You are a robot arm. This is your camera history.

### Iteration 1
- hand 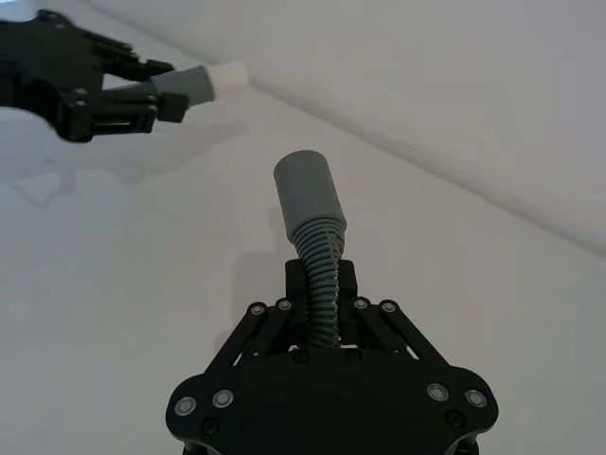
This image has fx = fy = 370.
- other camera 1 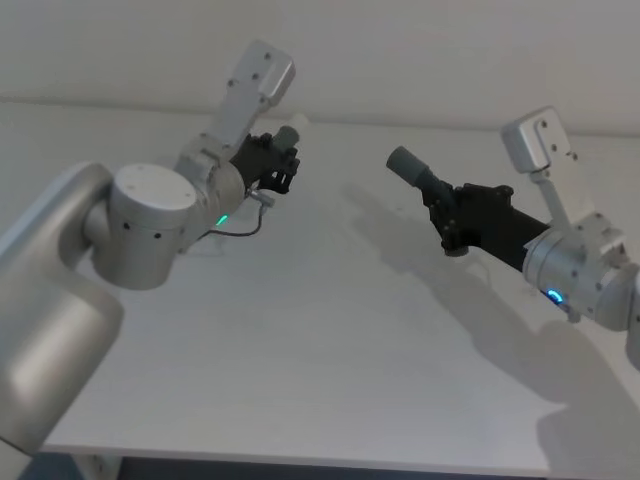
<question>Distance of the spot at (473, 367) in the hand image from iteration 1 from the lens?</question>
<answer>about 23.6 centimeters</answer>
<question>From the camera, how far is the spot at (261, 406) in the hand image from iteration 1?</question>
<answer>about 9.7 centimeters</answer>

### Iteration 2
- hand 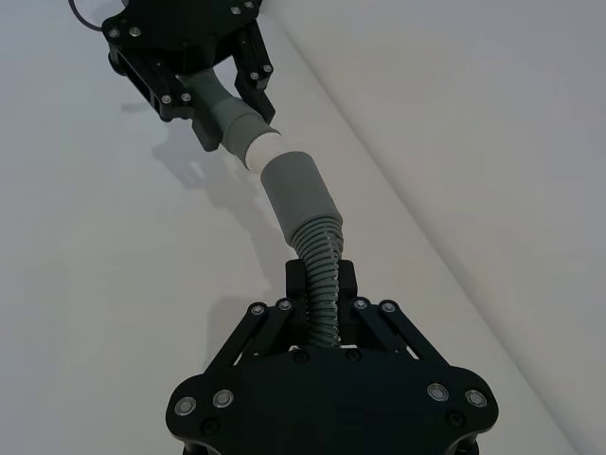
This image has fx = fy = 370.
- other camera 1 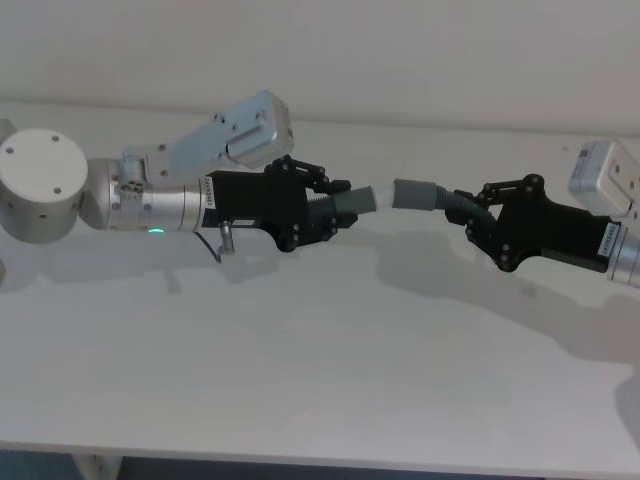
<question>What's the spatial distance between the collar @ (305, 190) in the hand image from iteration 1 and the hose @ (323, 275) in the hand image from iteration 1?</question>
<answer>about 4.5 centimeters</answer>
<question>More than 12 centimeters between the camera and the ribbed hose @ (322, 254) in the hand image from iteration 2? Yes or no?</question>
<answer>yes</answer>
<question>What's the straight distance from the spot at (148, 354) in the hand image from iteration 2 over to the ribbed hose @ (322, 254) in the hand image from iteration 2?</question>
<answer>about 15.2 centimeters</answer>
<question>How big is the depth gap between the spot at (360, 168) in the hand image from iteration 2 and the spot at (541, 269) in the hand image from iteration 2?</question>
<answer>about 8.8 centimeters</answer>
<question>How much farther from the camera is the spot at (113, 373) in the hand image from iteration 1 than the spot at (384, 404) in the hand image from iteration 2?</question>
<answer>11.6 centimeters</answer>
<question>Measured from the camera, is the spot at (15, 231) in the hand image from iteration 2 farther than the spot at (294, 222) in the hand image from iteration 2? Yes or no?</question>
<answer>yes</answer>
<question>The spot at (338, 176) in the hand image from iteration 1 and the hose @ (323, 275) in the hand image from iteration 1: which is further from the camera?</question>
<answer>the spot at (338, 176) in the hand image from iteration 1</answer>
